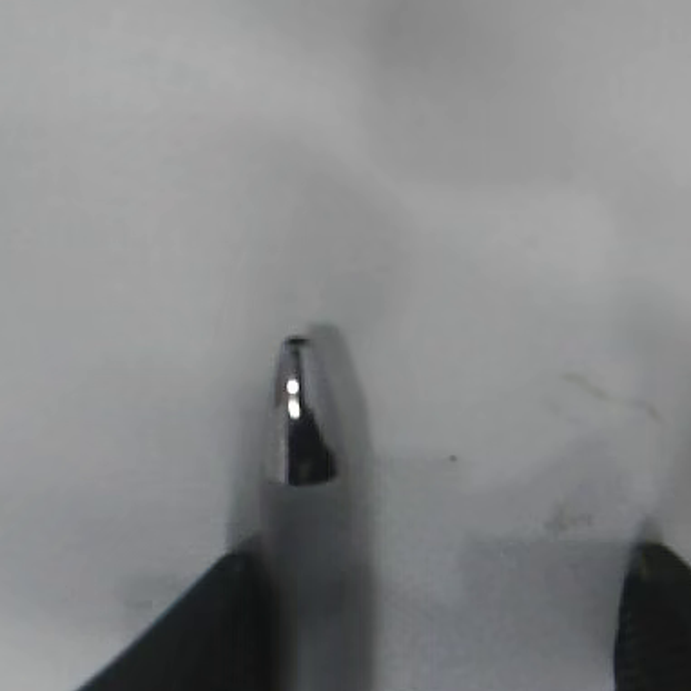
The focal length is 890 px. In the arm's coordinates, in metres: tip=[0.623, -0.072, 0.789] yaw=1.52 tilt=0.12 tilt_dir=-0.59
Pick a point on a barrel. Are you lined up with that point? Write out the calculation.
Barrel: pixel (311, 592)
Spot straight below the gripper: (437, 578)
Gap right in the image ≈ -0.015 m
Gap up in the image ≈ 0.005 m
Image right, in the arm's axes = (cos(yaw), sin(yaw)) = (cos(1.52), sin(1.52)) = (0.051, 0.999)
Image up, in the arm's axes = (-sin(yaw), cos(yaw)) = (-0.999, 0.051)
Move = gap right · image right + gap up · image up = -0.015 · (0.051, 0.999) + 0.005 · (-0.999, 0.051) = (-0.006, -0.015) m
New position = tip + move = (0.623, -0.072) + (-0.006, -0.015) = (0.617, -0.087) m
Length of the move = √((-0.006)² + (-0.015)²) = 0.016 m
Lined up (within 0.02 m)? 0.016 < 0.02, so yes
